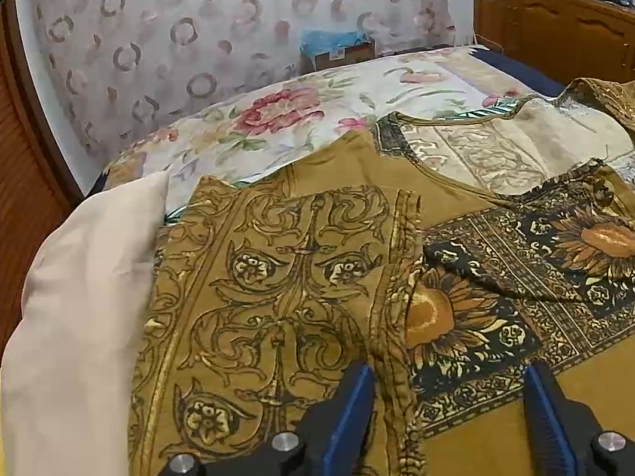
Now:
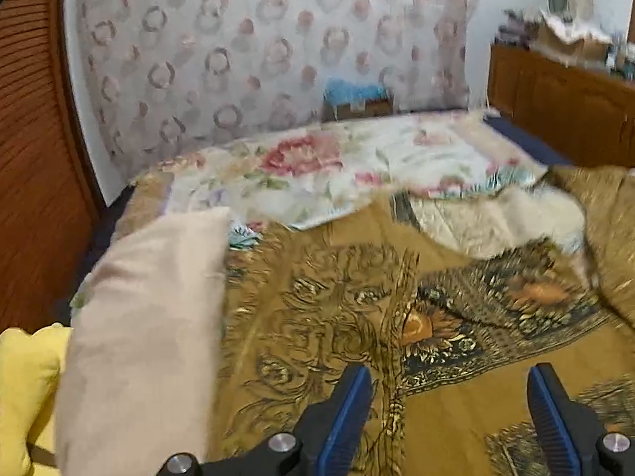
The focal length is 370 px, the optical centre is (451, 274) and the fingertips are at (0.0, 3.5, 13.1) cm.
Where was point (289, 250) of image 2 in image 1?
[226, 213]
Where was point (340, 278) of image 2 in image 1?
[304, 246]
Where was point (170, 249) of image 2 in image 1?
[86, 241]
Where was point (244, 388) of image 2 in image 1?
[163, 455]
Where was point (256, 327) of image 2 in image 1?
[174, 350]
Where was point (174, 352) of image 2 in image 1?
[82, 401]
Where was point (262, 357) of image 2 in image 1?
[185, 399]
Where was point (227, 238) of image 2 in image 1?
[161, 212]
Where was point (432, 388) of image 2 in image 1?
[466, 421]
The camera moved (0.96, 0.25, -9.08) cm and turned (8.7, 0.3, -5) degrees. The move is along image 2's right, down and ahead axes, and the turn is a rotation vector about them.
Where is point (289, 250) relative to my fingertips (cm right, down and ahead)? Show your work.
Match in image 1: (226, 213)
Lens distortion: too large to triangulate
Depth ≈ 26.3 cm
Right of the camera ≈ -12.4 cm
Down from the camera ≈ -1.9 cm
Offset = (right, down, depth) − fingertips = (-12.4, -1.9, 26.3) − (0.0, 3.5, 13.1) = (-12.4, -5.4, 13.2) cm
Is that point where the fingertips would close? no
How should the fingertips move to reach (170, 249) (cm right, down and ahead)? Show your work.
Match in image 1: (86, 241)
Lens distortion: too large to triangulate
Depth ≈ 23.0 cm
Right of the camera ≈ -22.4 cm
Down from the camera ≈ -2.1 cm
Offset = (right, down, depth) − fingertips = (-22.4, -2.1, 23.0) − (0.0, 3.5, 13.1) = (-22.4, -5.6, 9.9) cm
Is that point where the fingertips would close? no
